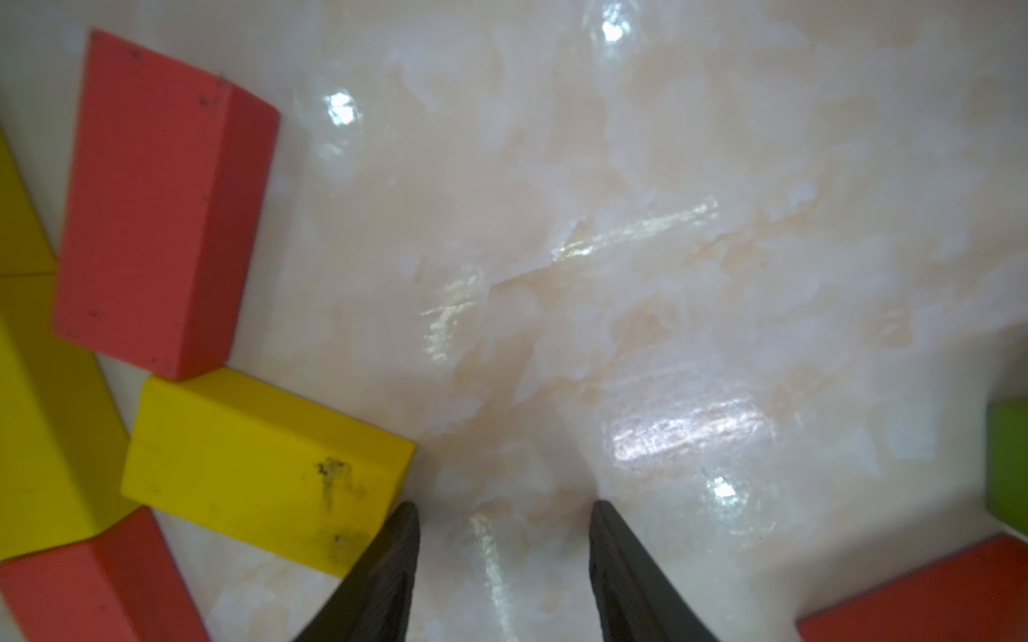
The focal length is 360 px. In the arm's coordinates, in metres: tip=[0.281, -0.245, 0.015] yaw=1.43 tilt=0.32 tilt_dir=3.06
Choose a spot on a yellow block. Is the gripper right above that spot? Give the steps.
Yellow block: at (244, 460)
Going straight down, the gripper lands at: (508, 507)
Error right in the image ≈ -0.061 m
Error up in the image ≈ 0.021 m
Image right, in the arm's axes = (cos(yaw), sin(yaw)) = (cos(1.43), sin(1.43)) = (0.140, 0.990)
Image up, in the arm's axes = (-sin(yaw), cos(yaw)) = (-0.990, 0.140)
Move = error right × image right + error up × image up = -0.061 × (0.140, 0.990) + 0.021 × (-0.990, 0.140) = (-0.029, -0.057) m
Goal = tip + move = (0.281, -0.245) + (-0.029, -0.057) = (0.252, -0.302) m
Distance to move = √((-0.029)² + (-0.057)²) = 0.064 m
Lined up (within 0.02 m)? 0.064 ≥ 0.02, so no
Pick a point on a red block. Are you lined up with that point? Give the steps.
Red block: at (176, 135)
Going straight down, the gripper lands at: (508, 507)
Error right in the image ≈ -0.067 m
Error up in the image ≈ 0.087 m
Image right, in the arm's axes = (cos(yaw), sin(yaw)) = (cos(1.43), sin(1.43)) = (0.140, 0.990)
Image up, in the arm's axes = (-sin(yaw), cos(yaw)) = (-0.990, 0.140)
Move = error right × image right + error up × image up = -0.067 × (0.140, 0.990) + 0.087 × (-0.990, 0.140) = (-0.096, -0.054) m
Goal = tip + move = (0.281, -0.245) + (-0.096, -0.054) = (0.185, -0.299) m
Distance to move = √((-0.096)² + (-0.054)²) = 0.110 m
Lined up (within 0.02 m)? 0.110 ≥ 0.02, so no
